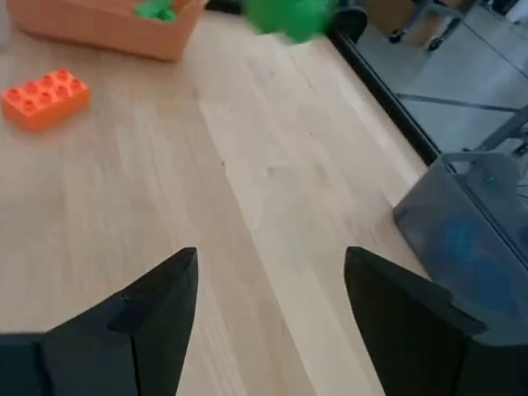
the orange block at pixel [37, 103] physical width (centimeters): 3.6
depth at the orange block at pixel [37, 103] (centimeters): 28.4
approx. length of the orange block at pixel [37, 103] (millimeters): 70
